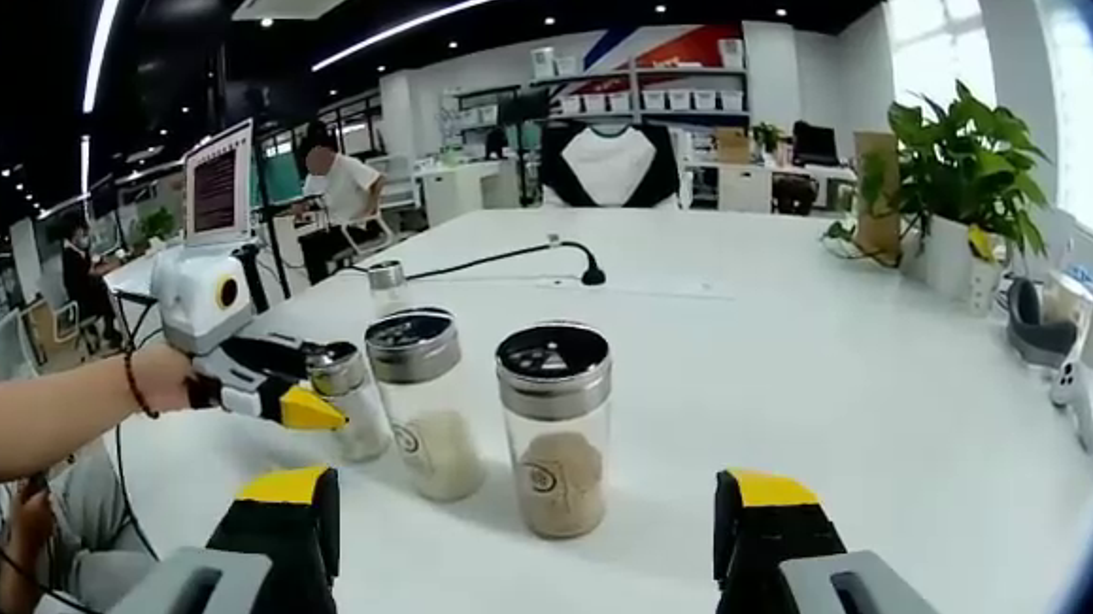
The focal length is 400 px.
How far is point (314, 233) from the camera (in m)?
2.14
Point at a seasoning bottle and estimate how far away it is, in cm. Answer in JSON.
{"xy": [338, 376], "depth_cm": 24.7}
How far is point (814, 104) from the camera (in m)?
3.50
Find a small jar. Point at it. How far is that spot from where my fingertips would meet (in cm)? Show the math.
Where the fingertips would meet: at (559, 459), depth ≈ 12.8 cm
Small jar: at (554, 363), depth ≈ 16.9 cm
Ahead = object depth - fingertip depth = 16.9 - 12.8 = 4.1 cm
Right of the fingertips ≈ 0.0 cm
Down from the fingertips ≈ -2.6 cm
Distance = √(ahead² + right² + down²) = √(4.1² + 0.0² + (-2.6)²) = 4.9 cm
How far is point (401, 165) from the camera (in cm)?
346.7
